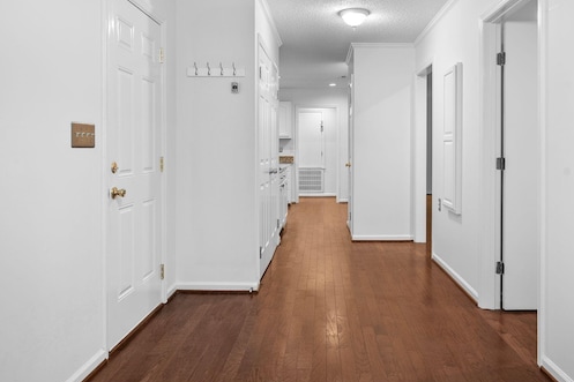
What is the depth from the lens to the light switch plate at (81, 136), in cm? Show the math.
Edges: (82, 122), (82, 148)
Physical span parallel to the image plane ≈ 12.7 cm
Span in the image = 148 − 122 = 26 px
Focal length ≈ 450 px
Depth = focal length × physical span ÷ span in the image = 450 × 12.7 ÷ 26 = 219.8 cm
